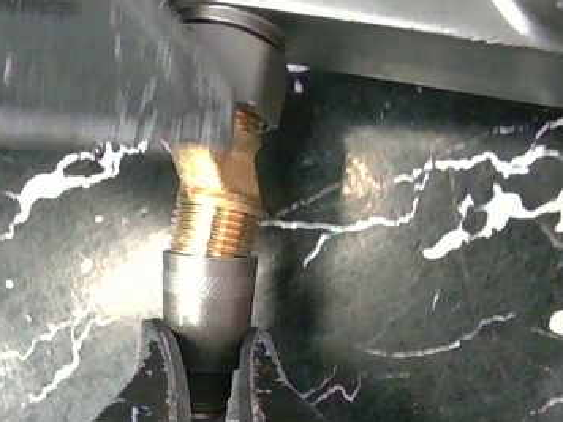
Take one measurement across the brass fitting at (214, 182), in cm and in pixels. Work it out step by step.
True span ≈ 1.7 cm
Opposite edges: (180, 182), (258, 183)
Apparent span = √((258 - 180)² + (183 - 182)²) = 78 px
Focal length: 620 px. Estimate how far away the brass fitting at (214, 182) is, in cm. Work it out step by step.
Distance from the camera = focal length × true span / apparent span = 620 × 1.7 / 78 = 13.5 cm
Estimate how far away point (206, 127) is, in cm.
11.6
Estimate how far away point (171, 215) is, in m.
0.185
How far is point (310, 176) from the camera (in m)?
0.172
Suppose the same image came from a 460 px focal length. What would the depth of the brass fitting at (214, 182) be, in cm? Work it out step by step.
Distance from the camera = focal length × true span / apparent span = 460 × 1.7 / 78 = 10.0 cm
